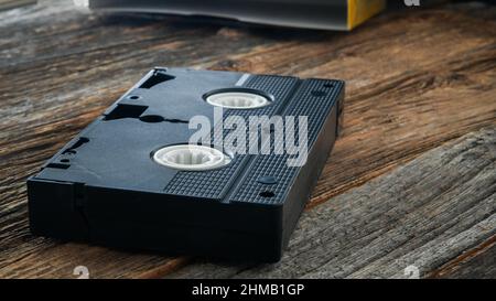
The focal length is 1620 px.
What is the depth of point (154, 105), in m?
0.826
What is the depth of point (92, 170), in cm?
72.4
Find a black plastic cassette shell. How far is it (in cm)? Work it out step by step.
Position in the image: (175, 199)
Endpoints: (30, 203), (334, 139)
Apparent span = sqrt((334 - 30)**2 + (203 - 139)**2) = 311 px
Physical span ~ 13.8 cm
Distance from the camera = focal length * physical span / apparent span = 1620 * 13.8 / 311 = 71.9 cm
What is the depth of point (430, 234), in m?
0.750
